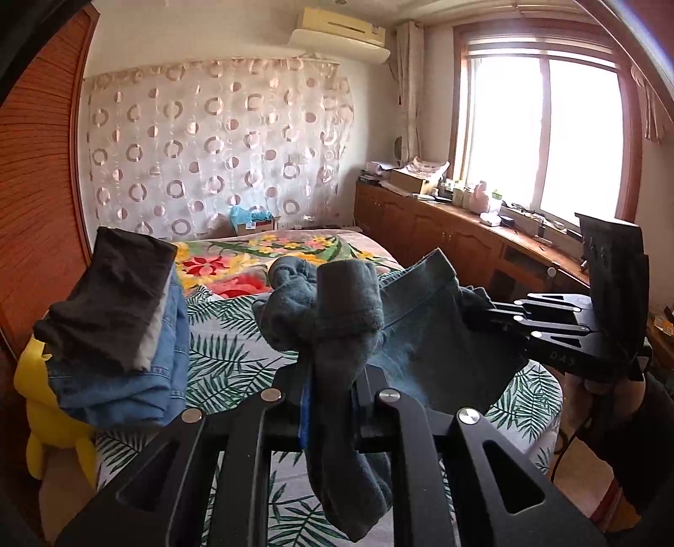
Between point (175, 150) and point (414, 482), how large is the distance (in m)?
2.217

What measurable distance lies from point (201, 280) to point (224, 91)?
157.6 centimetres

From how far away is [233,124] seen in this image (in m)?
1.666

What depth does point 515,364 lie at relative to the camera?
0.509 feet

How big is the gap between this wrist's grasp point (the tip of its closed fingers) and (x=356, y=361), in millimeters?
38

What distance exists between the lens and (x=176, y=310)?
34.2cm

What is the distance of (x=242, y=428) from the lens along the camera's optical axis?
0.061m

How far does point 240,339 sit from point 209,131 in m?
1.929

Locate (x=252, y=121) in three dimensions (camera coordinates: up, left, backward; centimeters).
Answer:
(128.8, 62.1, -172.0)

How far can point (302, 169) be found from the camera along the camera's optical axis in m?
2.091

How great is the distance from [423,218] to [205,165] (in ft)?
5.644

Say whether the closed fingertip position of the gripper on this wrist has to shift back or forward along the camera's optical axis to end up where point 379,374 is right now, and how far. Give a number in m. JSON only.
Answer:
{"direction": "back", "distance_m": 0.037}

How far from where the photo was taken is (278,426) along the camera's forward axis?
0.222 feet

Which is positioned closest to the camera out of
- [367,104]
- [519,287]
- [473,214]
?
[519,287]

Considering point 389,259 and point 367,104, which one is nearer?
point 389,259

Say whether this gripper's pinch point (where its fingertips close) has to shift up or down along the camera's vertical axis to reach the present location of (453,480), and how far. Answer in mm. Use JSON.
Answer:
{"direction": "down", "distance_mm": 21}

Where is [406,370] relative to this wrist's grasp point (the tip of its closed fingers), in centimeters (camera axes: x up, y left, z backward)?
(-2.5, -5.2, -3.7)

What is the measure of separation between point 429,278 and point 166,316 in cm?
31.9

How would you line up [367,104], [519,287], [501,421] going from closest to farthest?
[501,421]
[519,287]
[367,104]

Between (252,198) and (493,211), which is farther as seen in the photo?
(252,198)

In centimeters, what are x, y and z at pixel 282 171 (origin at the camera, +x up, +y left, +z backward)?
(95.1, 40.0, -203.7)

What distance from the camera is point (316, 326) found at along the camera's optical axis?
10.1cm

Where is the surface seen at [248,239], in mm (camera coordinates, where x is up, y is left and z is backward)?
(258, 475, -1449)

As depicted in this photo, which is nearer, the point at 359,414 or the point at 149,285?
the point at 359,414

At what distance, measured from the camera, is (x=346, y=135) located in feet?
6.848

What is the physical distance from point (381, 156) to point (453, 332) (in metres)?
2.542

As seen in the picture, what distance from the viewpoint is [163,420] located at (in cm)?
21.6
